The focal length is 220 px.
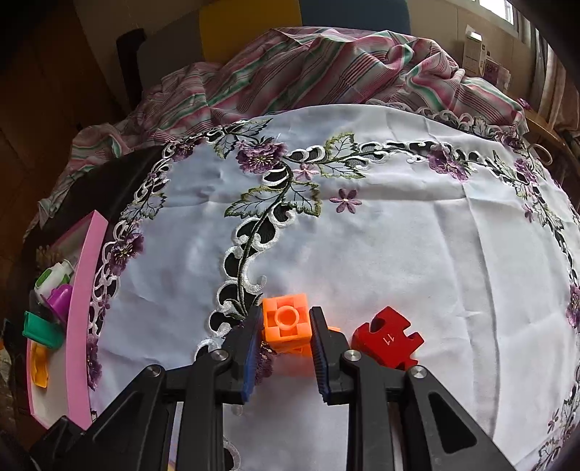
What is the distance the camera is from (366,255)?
170mm

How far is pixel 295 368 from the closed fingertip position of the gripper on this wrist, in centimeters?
4.2

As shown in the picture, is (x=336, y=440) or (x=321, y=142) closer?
(x=336, y=440)

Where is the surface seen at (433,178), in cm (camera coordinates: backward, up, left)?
(-19.5, 8.3, -16.3)

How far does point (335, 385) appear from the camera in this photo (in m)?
0.07

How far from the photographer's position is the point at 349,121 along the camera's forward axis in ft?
0.84

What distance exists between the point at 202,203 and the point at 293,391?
200 millimetres

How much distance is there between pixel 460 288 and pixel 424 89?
33.1 centimetres

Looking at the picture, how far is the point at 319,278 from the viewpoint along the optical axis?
0.17 m

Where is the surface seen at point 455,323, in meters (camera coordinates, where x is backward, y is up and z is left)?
(-0.128, -0.054, -0.131)

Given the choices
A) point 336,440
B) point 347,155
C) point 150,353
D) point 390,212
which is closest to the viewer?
point 336,440

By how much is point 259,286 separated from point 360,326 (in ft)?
0.27

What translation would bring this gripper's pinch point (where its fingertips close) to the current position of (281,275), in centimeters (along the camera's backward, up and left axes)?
(-4.3, 1.9, 0.4)

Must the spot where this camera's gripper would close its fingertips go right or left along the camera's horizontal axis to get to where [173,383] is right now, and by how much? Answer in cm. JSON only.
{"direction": "left", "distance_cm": 4.2}

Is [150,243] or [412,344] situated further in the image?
[150,243]

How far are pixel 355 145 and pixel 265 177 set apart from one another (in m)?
0.12

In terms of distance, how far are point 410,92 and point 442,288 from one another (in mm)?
331

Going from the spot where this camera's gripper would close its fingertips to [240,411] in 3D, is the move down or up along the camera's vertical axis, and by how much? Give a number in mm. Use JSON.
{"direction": "down", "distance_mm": 73}

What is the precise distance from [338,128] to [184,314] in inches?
11.04

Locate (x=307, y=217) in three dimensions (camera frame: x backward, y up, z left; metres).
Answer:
(-0.197, 0.032, -0.020)

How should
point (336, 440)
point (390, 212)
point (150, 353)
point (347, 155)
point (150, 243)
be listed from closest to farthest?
point (336, 440)
point (150, 353)
point (390, 212)
point (150, 243)
point (347, 155)

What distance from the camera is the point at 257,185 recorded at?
22.6cm

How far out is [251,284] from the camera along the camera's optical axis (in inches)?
6.77

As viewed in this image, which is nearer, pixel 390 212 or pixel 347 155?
pixel 390 212

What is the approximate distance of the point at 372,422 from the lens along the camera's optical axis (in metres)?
0.04

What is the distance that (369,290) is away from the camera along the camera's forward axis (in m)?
0.16

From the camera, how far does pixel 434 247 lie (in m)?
0.16
